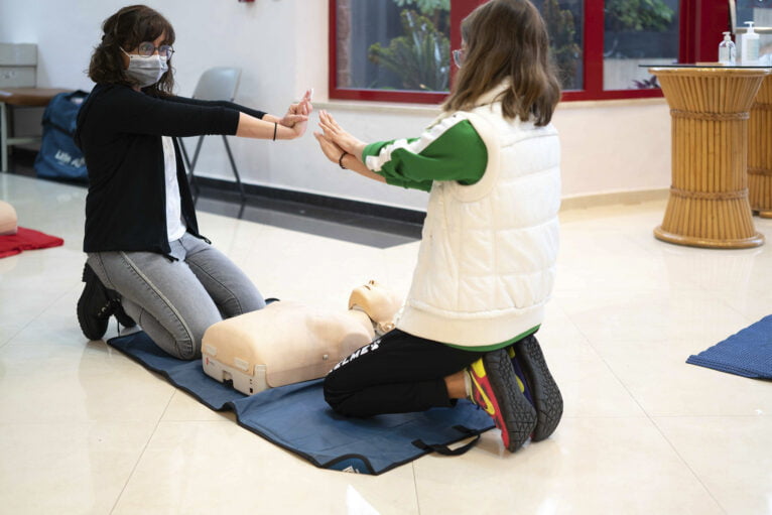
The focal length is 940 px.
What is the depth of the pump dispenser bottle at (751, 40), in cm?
513.3
